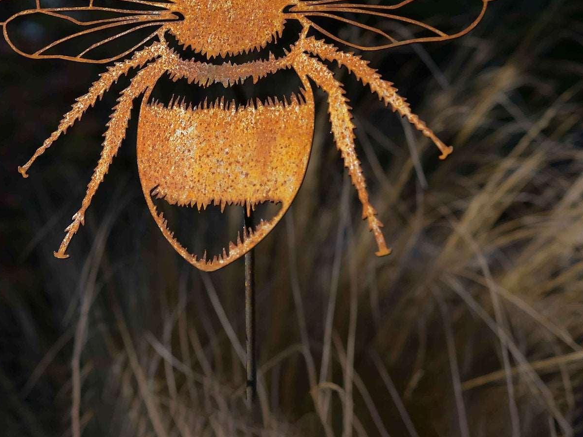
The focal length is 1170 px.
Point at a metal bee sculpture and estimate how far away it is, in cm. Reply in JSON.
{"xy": [243, 42], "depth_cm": 61.0}
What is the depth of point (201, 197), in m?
0.606
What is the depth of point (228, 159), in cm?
60.5
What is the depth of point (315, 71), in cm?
60.6
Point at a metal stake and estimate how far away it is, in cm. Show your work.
Pixel: (250, 316)
Opposite edges: (248, 212), (250, 406)
Span in pixels = √((250 − 248)² + (406 − 212)²) = 194 px
Actual span ≈ 10.2 cm
Depth = focal length × actual span ÷ span in pixels = 1170 × 10.2 ÷ 194 = 61.5 cm
